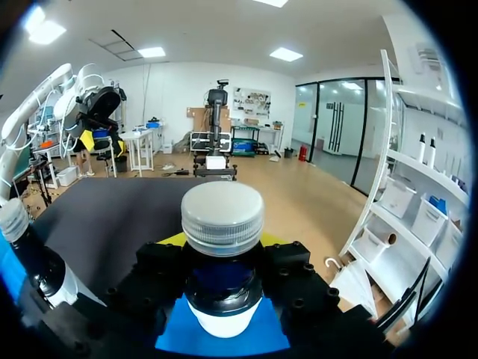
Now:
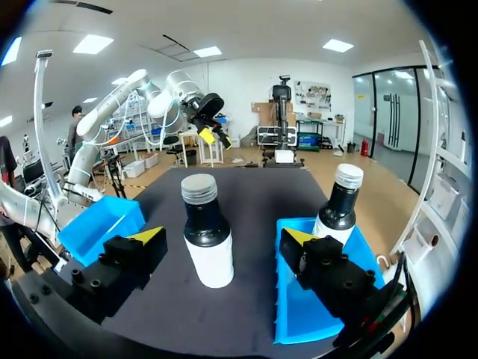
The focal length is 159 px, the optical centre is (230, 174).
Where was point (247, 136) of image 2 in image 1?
[180, 142]
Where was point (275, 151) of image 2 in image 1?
[207, 157]
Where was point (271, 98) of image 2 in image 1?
[206, 103]
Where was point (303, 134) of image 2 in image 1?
[238, 140]
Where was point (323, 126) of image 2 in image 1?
[260, 132]
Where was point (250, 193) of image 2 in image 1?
[149, 211]
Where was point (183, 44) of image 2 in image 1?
[129, 42]
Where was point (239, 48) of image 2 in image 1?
[184, 50]
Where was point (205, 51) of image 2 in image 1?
[149, 51]
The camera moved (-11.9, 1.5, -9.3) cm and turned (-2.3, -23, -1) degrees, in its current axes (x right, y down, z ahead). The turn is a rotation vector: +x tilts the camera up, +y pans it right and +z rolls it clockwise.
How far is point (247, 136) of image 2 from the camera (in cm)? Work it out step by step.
In image 1: (180, 142)
Lens distortion: small
With the camera's turn undone = (180, 142) rotated by (2.3, 23, 1) degrees = (246, 136)
Shift in x = 246 − 247 = -1 px, too small to triangulate
Estimated depth ≈ 417.8 cm
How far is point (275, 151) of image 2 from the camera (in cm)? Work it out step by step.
In image 1: (207, 157)
Lens distortion: small
With the camera's turn undone = (207, 157) rotated by (2.3, 23, 1) degrees = (272, 150)
Shift in x = 272 − 275 = -3 px, too small to triangulate
Estimated depth ≈ 248.6 cm
